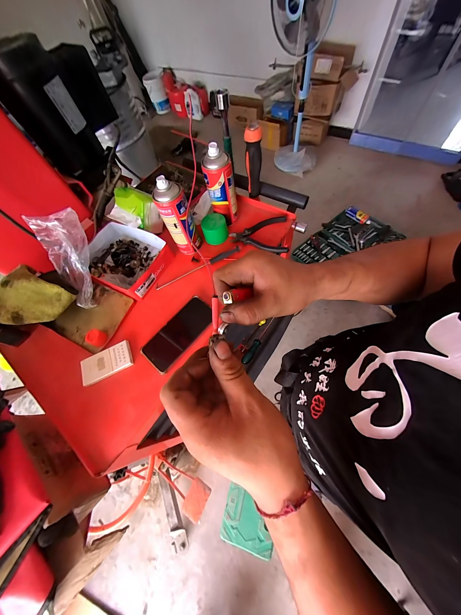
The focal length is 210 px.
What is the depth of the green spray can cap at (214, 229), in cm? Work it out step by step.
Edges: (214, 212), (214, 245)
True size parallel to the image plane ≈ 8.5 cm
Apparent size = 245 − 212 = 33 px
Depth = focal length × true size ÷ apparent size = 210 × 8.5 ÷ 33 = 54.1 cm
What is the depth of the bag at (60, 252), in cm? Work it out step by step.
Edges: (37, 217), (94, 306)
True size parallel to the image plane ≈ 24.1 cm
Apparent size = √((94 − 37)² + (306 − 217)²) = 106 px
Depth = focal length × true size ÷ apparent size = 210 × 24.1 ÷ 106 = 47.7 cm
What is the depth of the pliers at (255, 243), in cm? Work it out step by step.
Edges: (230, 234), (288, 251)
True size parallel to the image plane ≈ 15.4 cm
Apparent size = √((288 − 230)² + (251 − 234)²) = 60 px
Depth = focal length × true size ÷ apparent size = 210 × 15.4 ÷ 60 = 53.9 cm
